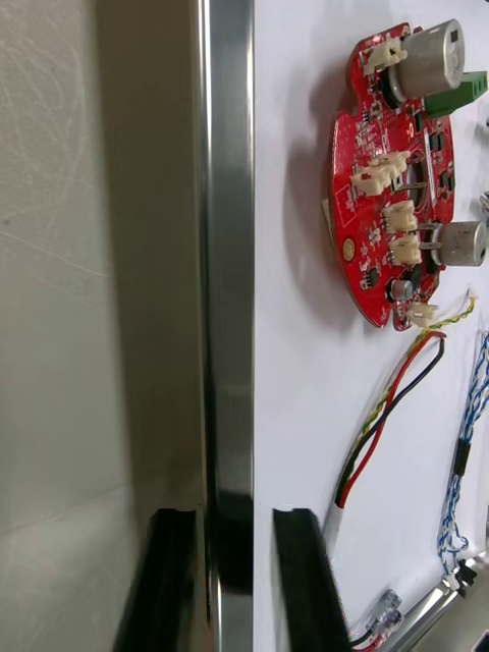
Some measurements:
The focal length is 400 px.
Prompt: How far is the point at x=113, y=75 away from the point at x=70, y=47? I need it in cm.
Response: I get 0.9 centimetres.

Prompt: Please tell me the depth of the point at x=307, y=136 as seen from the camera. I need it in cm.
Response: Maybe 11.9 centimetres.

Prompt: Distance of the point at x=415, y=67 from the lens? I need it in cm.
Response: It's about 10.4 centimetres away.

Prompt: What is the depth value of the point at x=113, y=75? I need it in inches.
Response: Around 3.3 inches.

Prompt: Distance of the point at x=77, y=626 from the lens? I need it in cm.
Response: About 10.5 centimetres.

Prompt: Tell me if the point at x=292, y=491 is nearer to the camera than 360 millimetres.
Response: Yes

